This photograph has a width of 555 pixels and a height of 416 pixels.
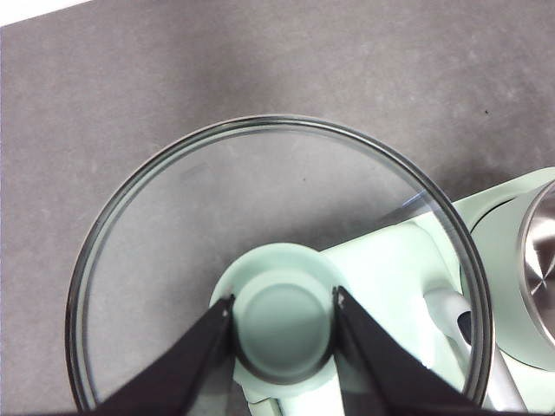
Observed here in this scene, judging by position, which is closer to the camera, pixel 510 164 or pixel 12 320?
pixel 12 320

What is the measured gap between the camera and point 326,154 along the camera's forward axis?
43.3cm

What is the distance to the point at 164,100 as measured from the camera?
0.439 m

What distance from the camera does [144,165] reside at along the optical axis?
0.154 metres

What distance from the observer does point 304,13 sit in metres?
0.472

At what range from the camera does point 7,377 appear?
1.208 feet

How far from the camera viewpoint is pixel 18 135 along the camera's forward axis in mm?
422

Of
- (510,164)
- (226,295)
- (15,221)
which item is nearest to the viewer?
(226,295)

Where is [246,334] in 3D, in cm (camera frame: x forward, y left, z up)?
(10.5, 1.0, -3.3)

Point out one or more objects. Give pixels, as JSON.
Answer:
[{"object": "glass lid", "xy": [174, 251]}]

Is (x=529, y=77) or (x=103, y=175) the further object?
(x=529, y=77)

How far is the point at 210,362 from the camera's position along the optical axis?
0.089m

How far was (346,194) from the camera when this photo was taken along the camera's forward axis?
42.4 centimetres

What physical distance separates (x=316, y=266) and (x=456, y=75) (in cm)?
42.7

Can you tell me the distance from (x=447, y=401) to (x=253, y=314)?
0.052 m

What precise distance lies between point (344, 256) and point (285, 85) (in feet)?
0.741

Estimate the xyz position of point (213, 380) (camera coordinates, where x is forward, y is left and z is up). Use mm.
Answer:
(92, 16, -40)

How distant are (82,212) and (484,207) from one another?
0.393 meters
